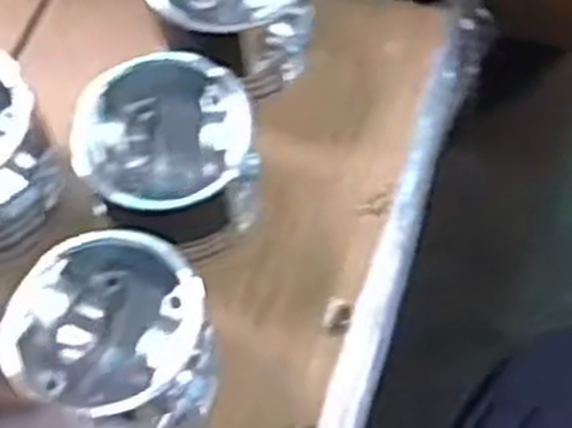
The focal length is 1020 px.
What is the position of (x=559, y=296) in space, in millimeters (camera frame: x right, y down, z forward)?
(275, 83, 1009)

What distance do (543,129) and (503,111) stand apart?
46 mm

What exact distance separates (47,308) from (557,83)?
66.2 centimetres

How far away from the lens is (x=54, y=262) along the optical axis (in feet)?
2.029

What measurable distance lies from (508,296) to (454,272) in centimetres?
5.9

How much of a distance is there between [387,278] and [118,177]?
18.6cm

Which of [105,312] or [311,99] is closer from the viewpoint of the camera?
[105,312]

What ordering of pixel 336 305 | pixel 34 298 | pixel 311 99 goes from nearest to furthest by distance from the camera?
1. pixel 34 298
2. pixel 336 305
3. pixel 311 99

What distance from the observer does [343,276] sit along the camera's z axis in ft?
2.280

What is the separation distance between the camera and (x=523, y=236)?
3.411ft

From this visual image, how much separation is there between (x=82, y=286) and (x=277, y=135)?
21.0 cm

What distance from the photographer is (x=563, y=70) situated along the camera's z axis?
1068mm

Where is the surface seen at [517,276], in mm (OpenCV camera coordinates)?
(236, 64, 1025)

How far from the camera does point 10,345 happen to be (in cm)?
59.0

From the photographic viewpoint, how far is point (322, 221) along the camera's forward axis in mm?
715

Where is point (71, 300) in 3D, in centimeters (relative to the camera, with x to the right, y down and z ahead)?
(-12.6, 5.1, 61.3)

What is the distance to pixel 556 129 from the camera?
3.493 ft

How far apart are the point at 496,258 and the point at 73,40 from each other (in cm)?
48.2

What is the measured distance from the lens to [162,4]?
2.295 feet

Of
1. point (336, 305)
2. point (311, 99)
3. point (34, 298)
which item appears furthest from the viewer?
point (311, 99)

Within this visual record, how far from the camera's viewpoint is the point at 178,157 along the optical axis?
70.2 cm

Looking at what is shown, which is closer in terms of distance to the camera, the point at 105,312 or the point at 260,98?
the point at 105,312
